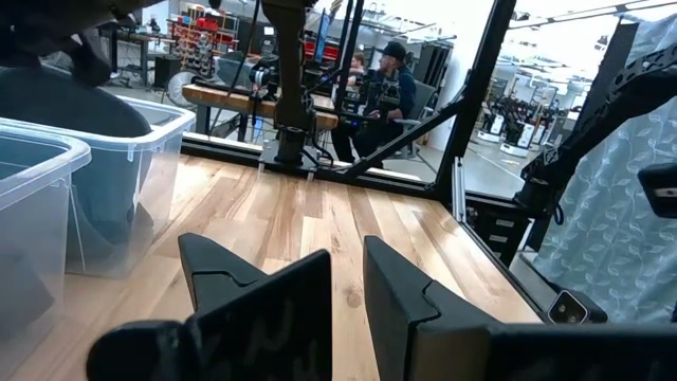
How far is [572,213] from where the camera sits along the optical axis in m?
2.56

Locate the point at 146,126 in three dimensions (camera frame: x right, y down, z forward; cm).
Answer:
(-22.9, -7.9, 40.0)

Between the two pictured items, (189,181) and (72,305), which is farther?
(189,181)

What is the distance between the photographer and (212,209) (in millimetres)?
543

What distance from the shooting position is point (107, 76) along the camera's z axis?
32.1cm

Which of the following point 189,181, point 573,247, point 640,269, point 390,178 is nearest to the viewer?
point 189,181

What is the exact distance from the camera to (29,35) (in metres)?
0.23

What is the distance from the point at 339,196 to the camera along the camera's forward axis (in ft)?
2.37

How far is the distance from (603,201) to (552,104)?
82.32 inches

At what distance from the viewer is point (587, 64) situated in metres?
3.63

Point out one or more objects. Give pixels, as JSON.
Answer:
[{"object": "dark cap", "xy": [395, 51]}]

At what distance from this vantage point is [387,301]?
78 mm

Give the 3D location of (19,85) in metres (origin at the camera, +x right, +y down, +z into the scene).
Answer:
(-0.341, -0.115, 0.360)

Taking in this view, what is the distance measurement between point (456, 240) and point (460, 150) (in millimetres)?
252

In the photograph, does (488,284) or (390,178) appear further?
(390,178)

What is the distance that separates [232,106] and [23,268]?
173.5 cm

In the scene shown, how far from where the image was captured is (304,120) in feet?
2.35

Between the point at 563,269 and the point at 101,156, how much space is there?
9.795 ft
